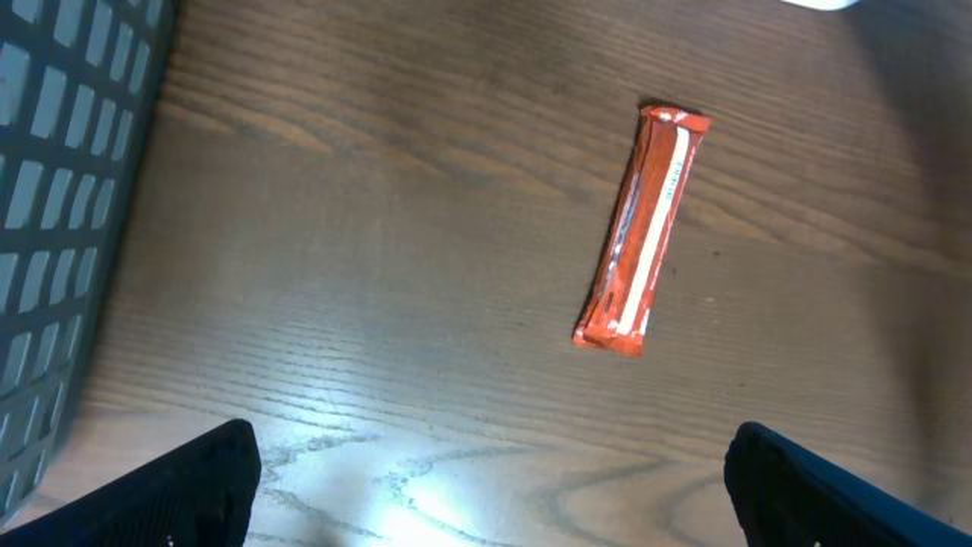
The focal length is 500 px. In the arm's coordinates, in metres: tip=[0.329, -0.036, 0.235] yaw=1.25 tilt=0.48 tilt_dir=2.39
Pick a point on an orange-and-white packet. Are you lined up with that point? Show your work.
Orange-and-white packet: pixel (612, 325)
Spot straight below the gripper: (408, 315)
Error right in the image ≈ 0.141 m
Error up in the image ≈ -0.007 m
Image right, in the arm's axes = (cos(yaw), sin(yaw)) = (cos(1.25), sin(1.25)) = (0.315, 0.949)
Image up, in the arm's axes = (-sin(yaw), cos(yaw)) = (-0.949, 0.315)
Move = error right × image right + error up × image up = 0.141 × (0.315, 0.949) + (-0.007) × (-0.949, 0.315) = (0.051, 0.132) m
Goal = tip + move = (0.329, -0.036) + (0.051, 0.132) = (0.380, 0.096) m
Length of the move = √(0.051² + 0.132²) = 0.142 m
Lined up (within 0.02 m)? 0.142 ≥ 0.02, so no
